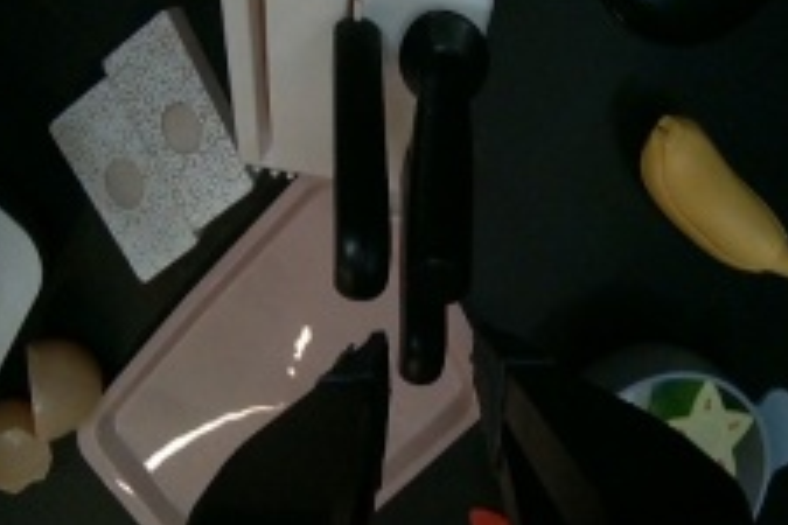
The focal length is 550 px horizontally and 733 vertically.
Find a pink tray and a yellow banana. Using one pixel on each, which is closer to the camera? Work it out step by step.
Pink tray: at (267, 323), depth: about 31.8 cm
Yellow banana: at (684, 173), depth: about 26.3 cm
Comparison: 26.3 < 31.8
Closer: yellow banana
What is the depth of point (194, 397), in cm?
33.2
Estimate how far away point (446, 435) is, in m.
0.334
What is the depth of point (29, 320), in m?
0.310
